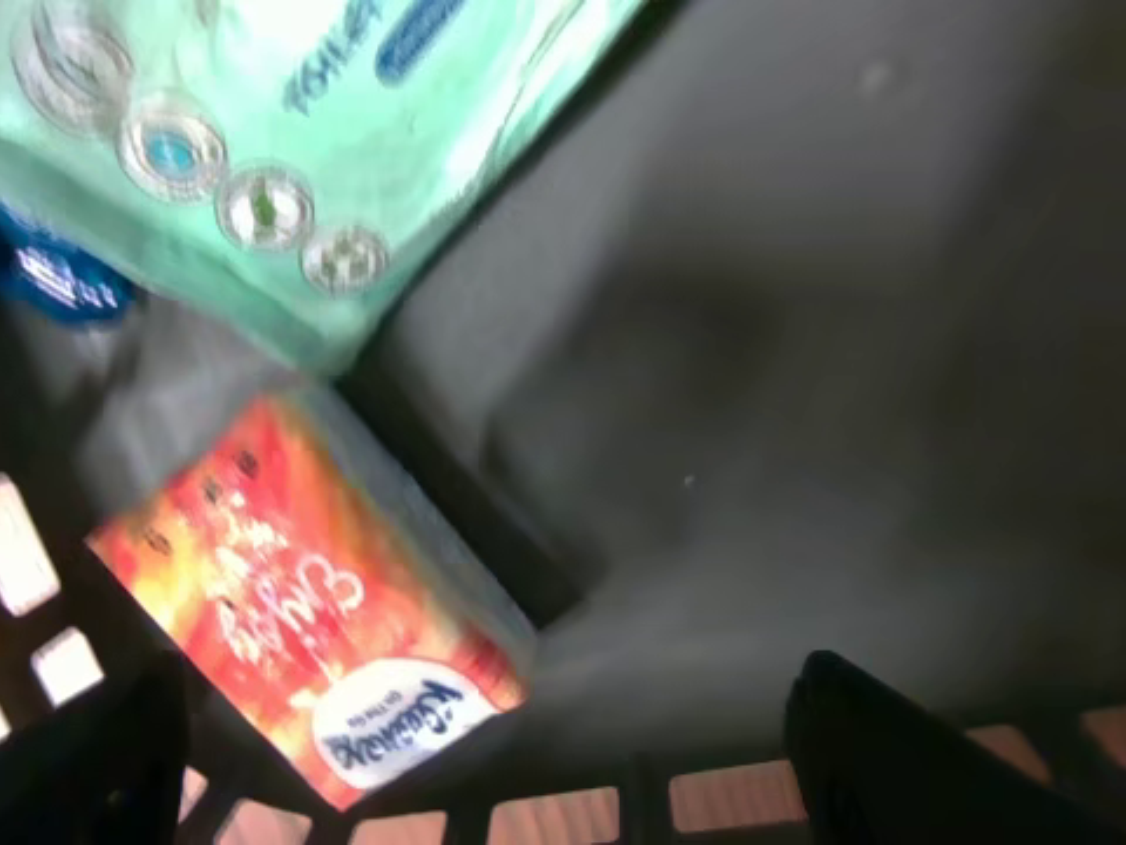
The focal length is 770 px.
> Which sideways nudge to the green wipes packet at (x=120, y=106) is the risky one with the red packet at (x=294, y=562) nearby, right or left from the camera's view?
right
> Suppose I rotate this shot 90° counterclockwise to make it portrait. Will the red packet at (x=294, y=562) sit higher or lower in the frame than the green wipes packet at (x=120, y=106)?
higher
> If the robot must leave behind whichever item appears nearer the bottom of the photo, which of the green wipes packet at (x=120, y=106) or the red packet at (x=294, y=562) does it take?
the green wipes packet
